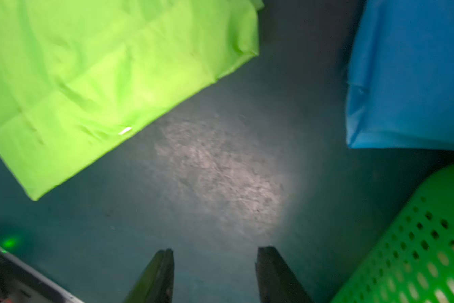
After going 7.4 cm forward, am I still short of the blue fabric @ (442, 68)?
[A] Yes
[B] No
[B]
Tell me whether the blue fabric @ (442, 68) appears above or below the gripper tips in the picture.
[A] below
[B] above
[B]
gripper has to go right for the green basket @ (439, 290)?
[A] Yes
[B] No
[A]
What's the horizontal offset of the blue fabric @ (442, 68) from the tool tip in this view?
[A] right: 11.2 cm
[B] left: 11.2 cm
[A]
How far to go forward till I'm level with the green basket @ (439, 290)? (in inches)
0.2 in
